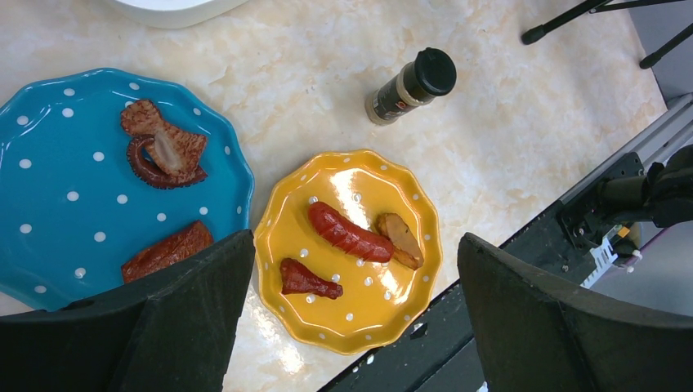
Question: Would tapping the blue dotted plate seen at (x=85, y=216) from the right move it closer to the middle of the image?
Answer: no

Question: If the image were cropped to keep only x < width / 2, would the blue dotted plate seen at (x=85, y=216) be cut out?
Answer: no

